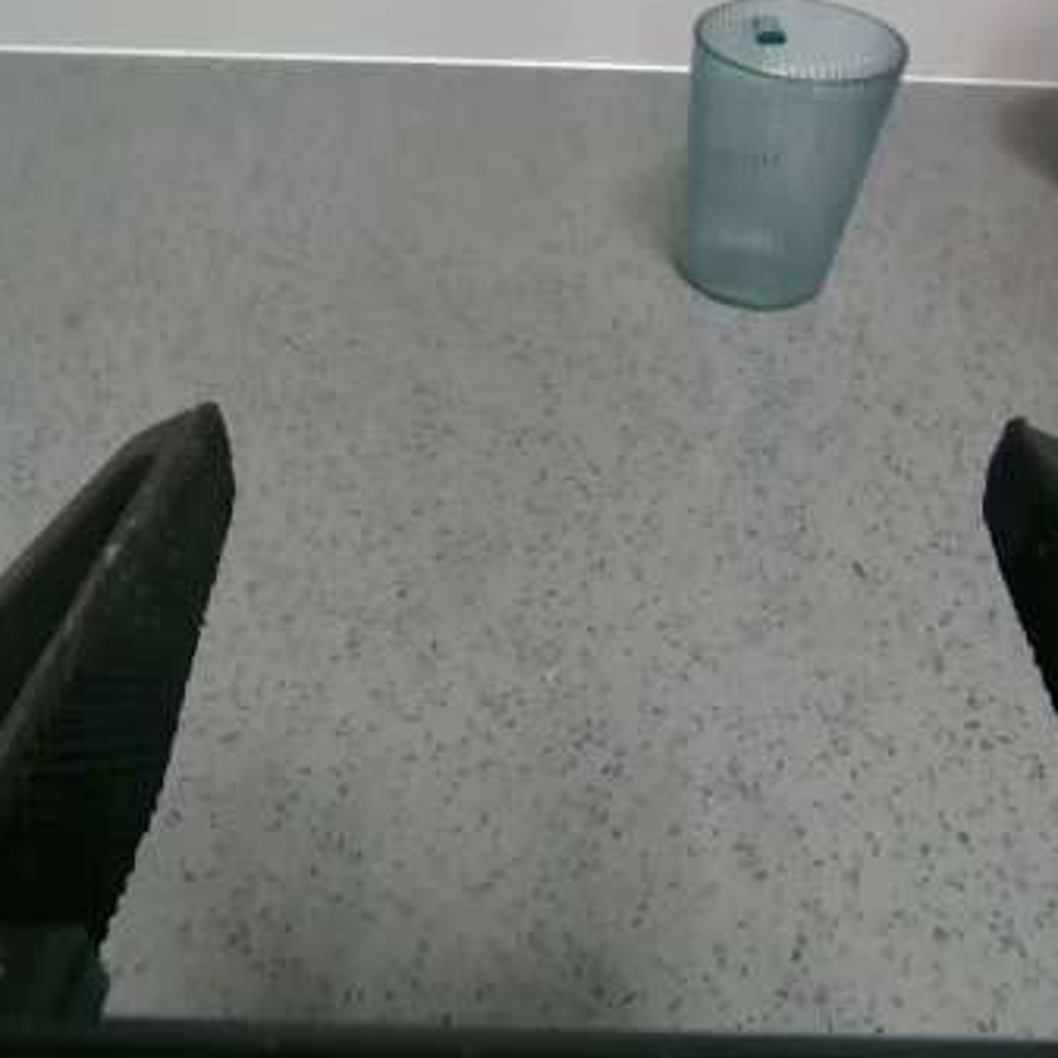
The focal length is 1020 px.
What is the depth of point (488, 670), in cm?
31.7
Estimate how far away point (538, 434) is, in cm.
39.4
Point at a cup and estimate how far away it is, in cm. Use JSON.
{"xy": [795, 152], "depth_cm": 39.2}
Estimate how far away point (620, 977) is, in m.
0.254
